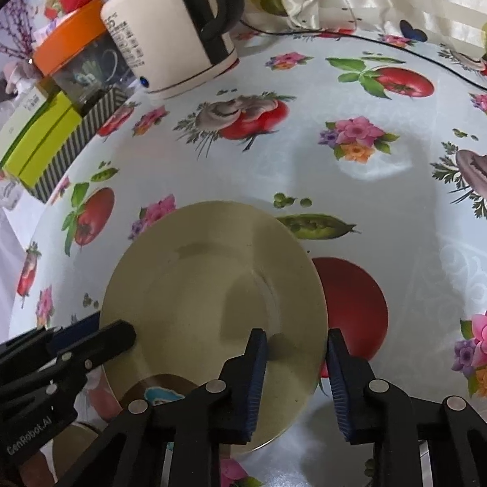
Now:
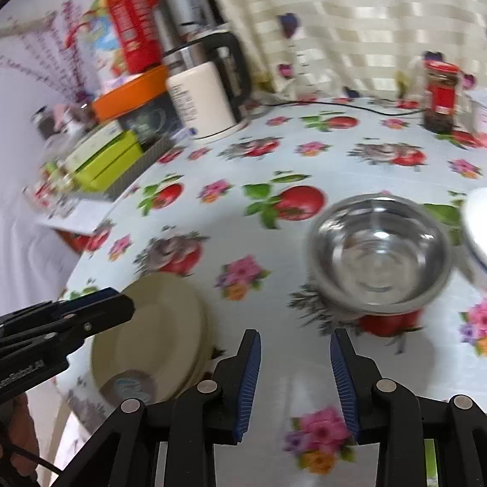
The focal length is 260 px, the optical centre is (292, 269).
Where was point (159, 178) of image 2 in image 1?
[89, 170]
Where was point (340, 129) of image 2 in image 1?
[404, 95]
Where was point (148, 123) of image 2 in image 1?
[95, 71]
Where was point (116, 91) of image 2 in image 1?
[49, 39]
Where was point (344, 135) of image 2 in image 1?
[412, 110]
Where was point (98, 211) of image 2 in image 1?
[32, 213]
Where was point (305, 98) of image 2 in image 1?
[335, 27]
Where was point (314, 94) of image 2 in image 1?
[350, 24]
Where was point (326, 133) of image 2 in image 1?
[378, 99]
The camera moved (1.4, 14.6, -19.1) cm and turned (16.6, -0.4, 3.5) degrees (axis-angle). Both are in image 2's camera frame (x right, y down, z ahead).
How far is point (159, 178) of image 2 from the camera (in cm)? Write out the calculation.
Same point in image 1: (89, 170)
Lens distortion: too large to triangulate
Depth by eye ≈ 45.4 cm
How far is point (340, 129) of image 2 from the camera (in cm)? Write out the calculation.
Same point in image 1: (404, 95)
Lens distortion: too large to triangulate
Depth by eye ≈ 42.2 cm
